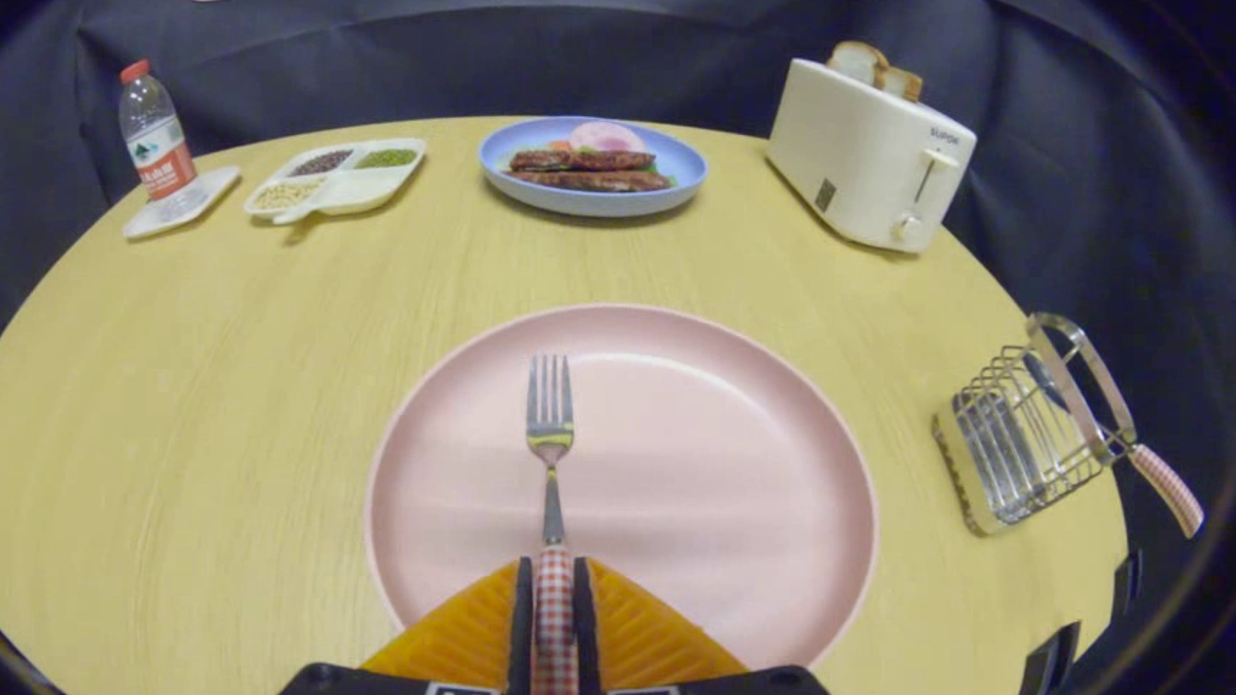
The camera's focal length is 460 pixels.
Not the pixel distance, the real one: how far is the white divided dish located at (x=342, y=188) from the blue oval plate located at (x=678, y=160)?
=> 31.9 centimetres
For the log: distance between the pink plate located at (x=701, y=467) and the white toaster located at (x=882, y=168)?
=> 33.1 centimetres
